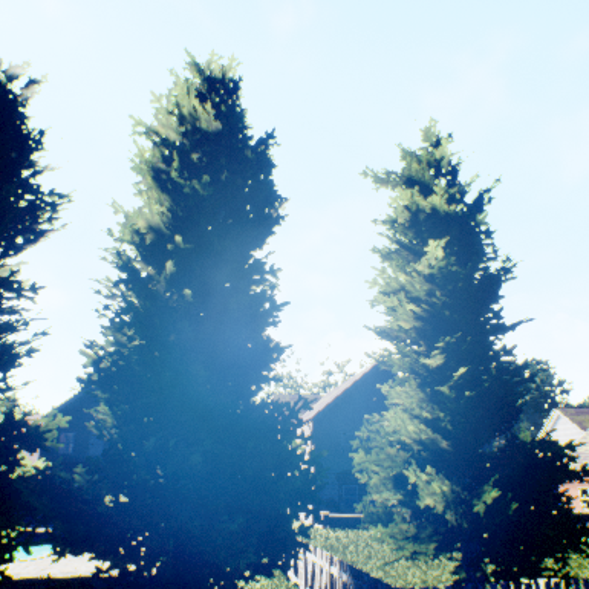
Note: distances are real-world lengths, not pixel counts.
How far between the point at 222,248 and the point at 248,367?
2.94 meters

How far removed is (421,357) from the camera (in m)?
11.8

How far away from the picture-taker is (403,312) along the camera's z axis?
38.8 feet

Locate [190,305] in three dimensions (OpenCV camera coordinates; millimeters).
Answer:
(-1774, 201, 8298)

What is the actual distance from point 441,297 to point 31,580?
11022 millimetres

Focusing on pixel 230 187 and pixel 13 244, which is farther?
pixel 13 244

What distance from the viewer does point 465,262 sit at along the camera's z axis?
42.0 ft

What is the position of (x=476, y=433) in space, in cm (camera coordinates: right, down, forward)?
(442, 341, 1185)

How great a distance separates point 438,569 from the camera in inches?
633

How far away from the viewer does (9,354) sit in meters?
9.43

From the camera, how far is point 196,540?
712cm

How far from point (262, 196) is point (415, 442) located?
644 centimetres

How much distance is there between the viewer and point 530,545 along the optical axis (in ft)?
34.2

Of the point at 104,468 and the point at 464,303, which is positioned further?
the point at 464,303

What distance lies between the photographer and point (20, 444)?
9240 millimetres

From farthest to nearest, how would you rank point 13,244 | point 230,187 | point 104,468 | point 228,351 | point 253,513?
1. point 13,244
2. point 230,187
3. point 228,351
4. point 253,513
5. point 104,468

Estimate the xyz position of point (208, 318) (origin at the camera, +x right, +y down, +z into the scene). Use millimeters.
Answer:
(-1500, 446, 8510)

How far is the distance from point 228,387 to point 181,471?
2466 millimetres

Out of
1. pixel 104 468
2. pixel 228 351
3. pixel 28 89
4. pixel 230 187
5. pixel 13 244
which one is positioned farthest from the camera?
pixel 28 89

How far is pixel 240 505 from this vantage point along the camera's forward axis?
7.47 meters

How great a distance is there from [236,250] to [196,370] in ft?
11.0

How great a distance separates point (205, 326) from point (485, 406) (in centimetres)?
666

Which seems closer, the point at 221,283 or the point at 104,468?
the point at 104,468
